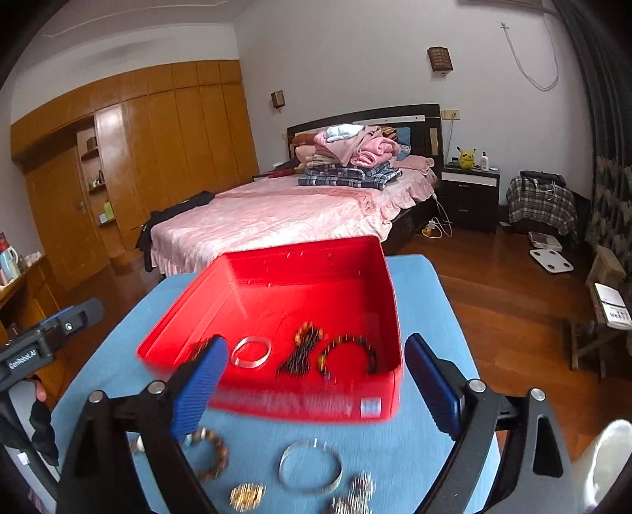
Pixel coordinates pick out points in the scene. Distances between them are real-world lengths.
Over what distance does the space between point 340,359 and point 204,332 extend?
0.190 metres

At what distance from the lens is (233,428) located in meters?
0.179

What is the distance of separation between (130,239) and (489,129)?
4.019 m

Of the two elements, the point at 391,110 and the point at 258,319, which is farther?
the point at 391,110

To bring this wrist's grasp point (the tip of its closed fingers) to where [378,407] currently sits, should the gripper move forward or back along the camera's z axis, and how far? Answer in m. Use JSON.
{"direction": "forward", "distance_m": 0.022}

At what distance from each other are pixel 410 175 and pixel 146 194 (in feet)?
9.747

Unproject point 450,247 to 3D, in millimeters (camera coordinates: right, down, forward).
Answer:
(903, -148, 1452)

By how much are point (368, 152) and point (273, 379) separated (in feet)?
4.162

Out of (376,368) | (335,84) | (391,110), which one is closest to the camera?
(376,368)

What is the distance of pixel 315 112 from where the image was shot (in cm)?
248.3

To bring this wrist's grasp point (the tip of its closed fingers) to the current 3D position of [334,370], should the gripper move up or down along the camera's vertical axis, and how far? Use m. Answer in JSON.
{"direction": "down", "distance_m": 0.063}

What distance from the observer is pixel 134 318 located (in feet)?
1.205

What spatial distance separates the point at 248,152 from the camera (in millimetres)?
3416

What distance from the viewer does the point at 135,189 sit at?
2.285 meters

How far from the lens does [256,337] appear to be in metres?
0.284

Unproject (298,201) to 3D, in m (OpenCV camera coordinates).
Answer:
(-0.084, -0.324, 1.122)

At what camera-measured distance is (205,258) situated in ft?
2.482

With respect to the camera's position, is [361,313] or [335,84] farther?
[335,84]

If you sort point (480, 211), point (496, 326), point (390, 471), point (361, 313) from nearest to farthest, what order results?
1. point (390, 471)
2. point (361, 313)
3. point (496, 326)
4. point (480, 211)

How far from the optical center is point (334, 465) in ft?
0.461

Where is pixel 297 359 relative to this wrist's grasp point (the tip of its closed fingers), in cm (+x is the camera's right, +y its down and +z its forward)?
(-2.1, 5.8, 11.4)

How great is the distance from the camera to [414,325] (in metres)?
0.261

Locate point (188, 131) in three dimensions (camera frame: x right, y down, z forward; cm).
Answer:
(-174.8, -188.8, 259.1)

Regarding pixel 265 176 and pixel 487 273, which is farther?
pixel 265 176

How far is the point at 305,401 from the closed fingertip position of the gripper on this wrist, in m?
0.065

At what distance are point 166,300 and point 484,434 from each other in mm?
496

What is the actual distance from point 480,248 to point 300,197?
123.1 centimetres
